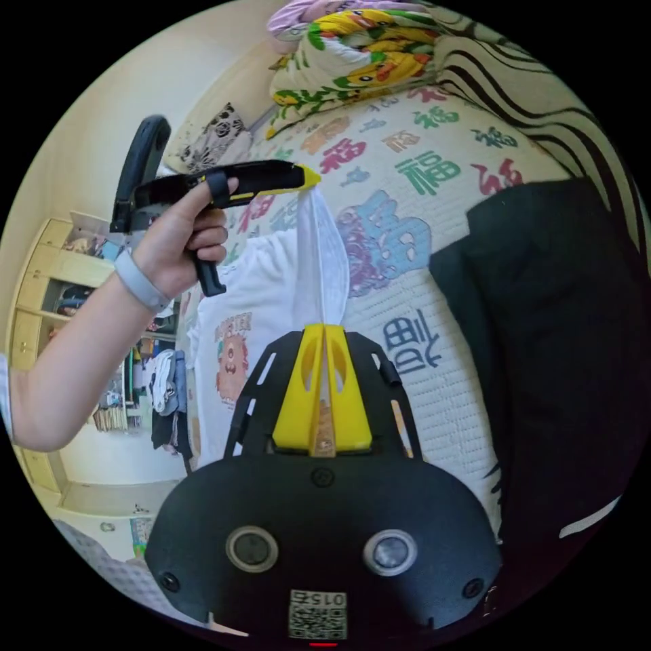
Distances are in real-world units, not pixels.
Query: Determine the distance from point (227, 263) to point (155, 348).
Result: 217.9 centimeters.
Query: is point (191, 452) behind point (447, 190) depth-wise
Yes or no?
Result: Yes.
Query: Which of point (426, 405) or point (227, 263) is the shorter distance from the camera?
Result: Point (426, 405).
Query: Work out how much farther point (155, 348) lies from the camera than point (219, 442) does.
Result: 130.4 centimeters.
